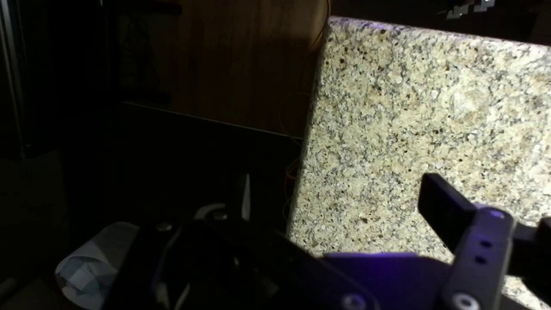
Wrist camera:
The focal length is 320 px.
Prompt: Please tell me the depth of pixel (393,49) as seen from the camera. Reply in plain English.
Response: Pixel (393,49) sits about 0.455 metres away.

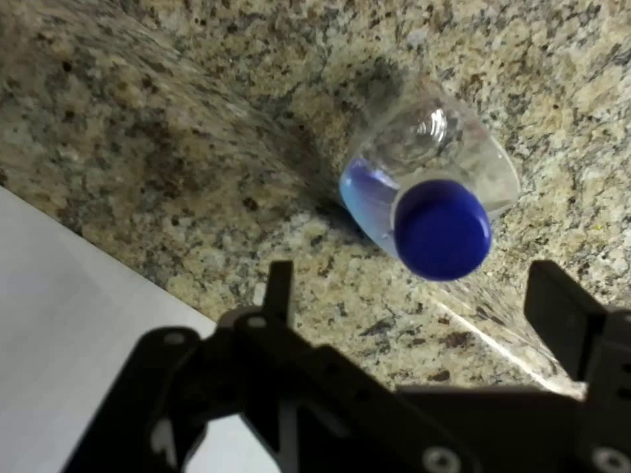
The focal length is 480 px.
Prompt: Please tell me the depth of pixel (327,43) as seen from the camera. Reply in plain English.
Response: Pixel (327,43) sits about 0.297 metres away.

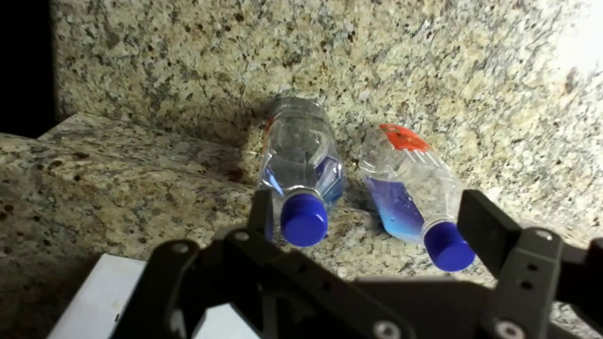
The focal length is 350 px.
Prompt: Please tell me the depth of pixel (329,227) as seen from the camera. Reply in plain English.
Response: Pixel (329,227) sits about 0.298 metres away.

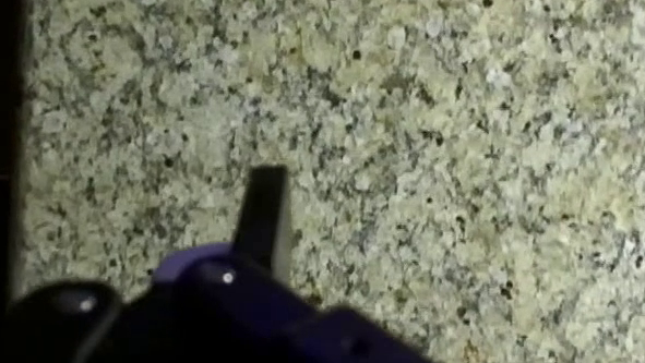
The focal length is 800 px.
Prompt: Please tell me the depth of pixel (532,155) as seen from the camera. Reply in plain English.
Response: Pixel (532,155) sits about 0.431 metres away.

